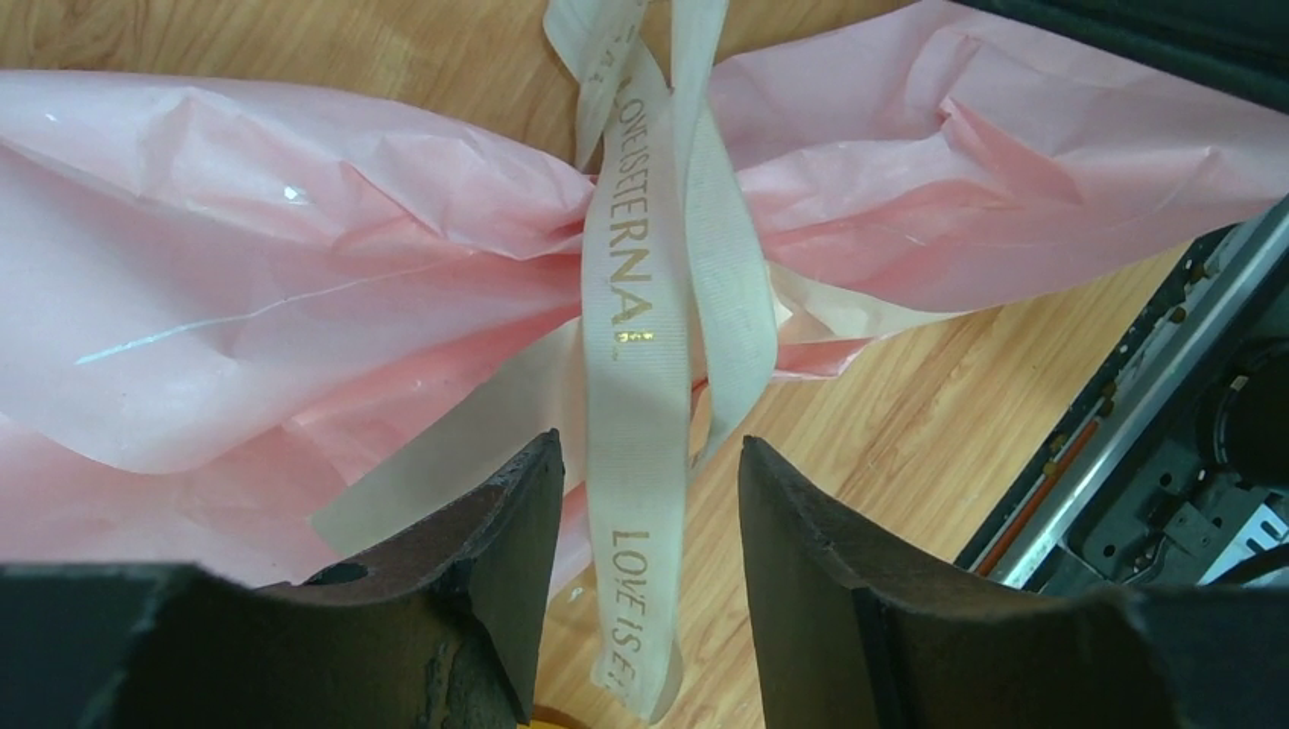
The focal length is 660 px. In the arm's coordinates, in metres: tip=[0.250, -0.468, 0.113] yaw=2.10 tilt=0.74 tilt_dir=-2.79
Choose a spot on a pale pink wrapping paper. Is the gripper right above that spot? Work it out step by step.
Pale pink wrapping paper: pixel (288, 261)
Going straight down, the gripper lands at: (646, 441)
Offset right in the image ≈ -0.088 m
Offset up in the image ≈ 0.040 m
Image right, in the arm's axes = (cos(yaw), sin(yaw)) = (cos(2.10), sin(2.10)) = (-0.505, 0.863)
Image up, in the arm's axes = (-sin(yaw), cos(yaw)) = (-0.863, -0.505)
Move = offset right · image right + offset up · image up = -0.088 · (-0.505, 0.863) + 0.040 · (-0.863, -0.505) = (0.010, -0.096) m
Target = tip + move = (0.250, -0.468) + (0.010, -0.096) = (0.260, -0.564) m
Distance to move = √(0.010² + (-0.096)²) = 0.097 m
Lined up (within 0.02 m)? 0.097 ≥ 0.02, so no
